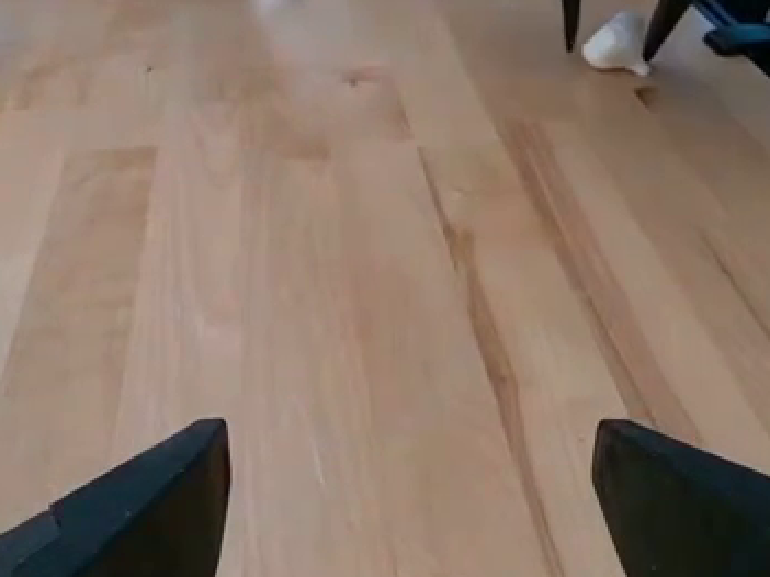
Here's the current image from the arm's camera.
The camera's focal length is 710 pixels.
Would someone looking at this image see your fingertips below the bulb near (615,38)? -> yes
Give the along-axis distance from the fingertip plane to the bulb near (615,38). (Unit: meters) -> 0.37
